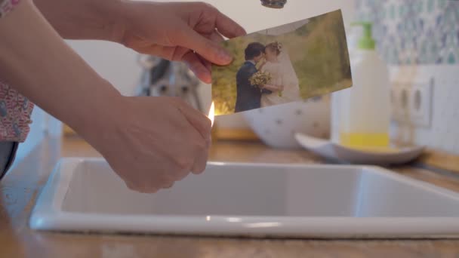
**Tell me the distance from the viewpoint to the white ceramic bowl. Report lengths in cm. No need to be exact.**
The camera is 143 cm from the white ceramic bowl.

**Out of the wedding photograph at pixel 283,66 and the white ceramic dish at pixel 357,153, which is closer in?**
It's the wedding photograph.

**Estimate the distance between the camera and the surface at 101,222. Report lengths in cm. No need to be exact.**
The camera is 79 cm from the surface at 101,222.

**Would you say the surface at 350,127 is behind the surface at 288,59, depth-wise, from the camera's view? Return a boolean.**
true

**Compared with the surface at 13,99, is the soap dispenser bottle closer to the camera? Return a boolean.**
false

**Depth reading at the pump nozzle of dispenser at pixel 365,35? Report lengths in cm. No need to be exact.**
Estimated at 129 cm.

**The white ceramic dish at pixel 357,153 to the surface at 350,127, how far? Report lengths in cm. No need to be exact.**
About 10 cm apart.

